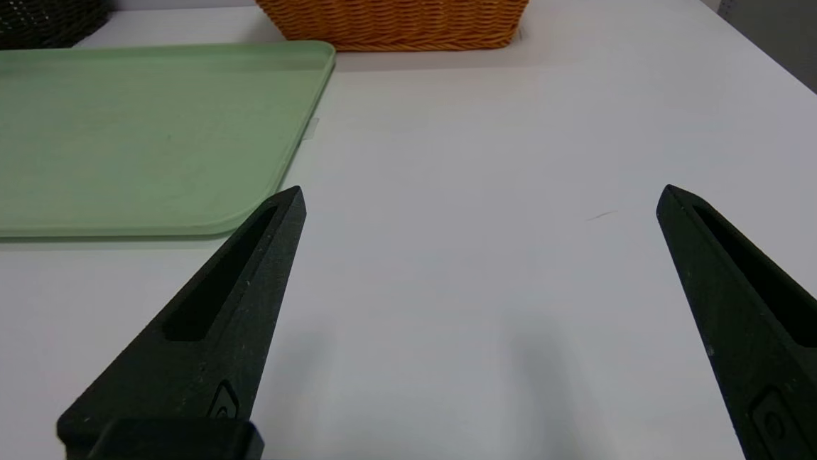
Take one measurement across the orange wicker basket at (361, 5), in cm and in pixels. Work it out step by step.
True span ~ 24.4 cm
Edges: (259, 6), (525, 6)
Span in the image = 525 - 259 = 266 px
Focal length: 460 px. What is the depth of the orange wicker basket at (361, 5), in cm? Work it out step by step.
Depth = focal length * true span / span in the image = 460 * 24.4 / 266 = 42.2 cm
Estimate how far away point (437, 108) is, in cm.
37.0
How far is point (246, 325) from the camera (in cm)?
7.9
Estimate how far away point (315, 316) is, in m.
0.22
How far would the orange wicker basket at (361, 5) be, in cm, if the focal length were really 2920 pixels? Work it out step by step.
Depth = focal length * true span / span in the image = 2920 * 24.4 / 266 = 267.8 cm
